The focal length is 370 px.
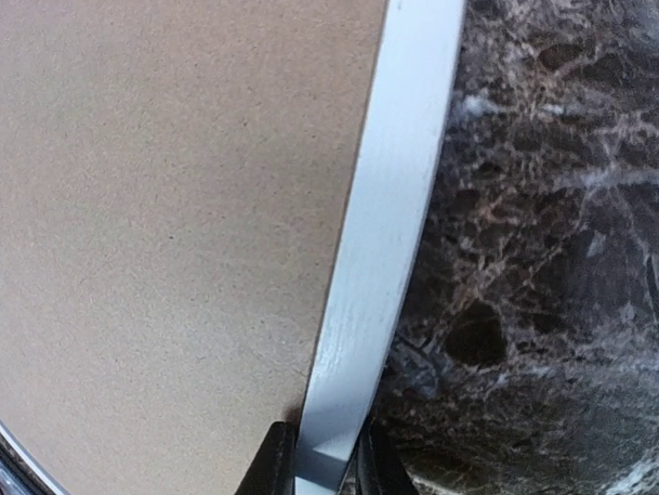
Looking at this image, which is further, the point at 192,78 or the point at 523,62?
the point at 192,78

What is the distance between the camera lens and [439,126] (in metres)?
0.074

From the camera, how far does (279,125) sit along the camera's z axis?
0.088 meters

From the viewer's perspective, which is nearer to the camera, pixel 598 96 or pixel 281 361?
pixel 598 96

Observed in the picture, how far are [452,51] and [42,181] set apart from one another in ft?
0.510

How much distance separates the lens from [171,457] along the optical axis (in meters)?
0.124

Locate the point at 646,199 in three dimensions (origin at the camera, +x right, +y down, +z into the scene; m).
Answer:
(0.076, -0.011, 0.066)

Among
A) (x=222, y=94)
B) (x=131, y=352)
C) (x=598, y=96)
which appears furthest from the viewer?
(x=131, y=352)

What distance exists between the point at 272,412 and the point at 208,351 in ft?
0.088

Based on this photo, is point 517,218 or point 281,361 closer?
point 517,218

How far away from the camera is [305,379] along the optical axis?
0.098 m

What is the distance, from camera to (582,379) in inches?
3.02

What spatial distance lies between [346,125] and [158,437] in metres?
0.133

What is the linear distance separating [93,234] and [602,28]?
16.6 cm

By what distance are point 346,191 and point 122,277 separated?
3.25 inches

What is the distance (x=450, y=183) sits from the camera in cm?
8.1

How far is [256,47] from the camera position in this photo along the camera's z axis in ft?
0.283

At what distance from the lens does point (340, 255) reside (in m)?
0.084

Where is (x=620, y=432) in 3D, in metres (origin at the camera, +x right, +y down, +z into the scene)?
(0.083, 0.053, 0.074)

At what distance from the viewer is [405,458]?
0.096 meters

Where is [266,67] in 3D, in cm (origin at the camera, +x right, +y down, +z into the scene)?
(-1.6, -4.6, 8.6)

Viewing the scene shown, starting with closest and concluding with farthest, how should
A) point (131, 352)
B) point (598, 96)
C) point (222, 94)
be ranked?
1. point (598, 96)
2. point (222, 94)
3. point (131, 352)

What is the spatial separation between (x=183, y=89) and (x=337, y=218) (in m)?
0.059
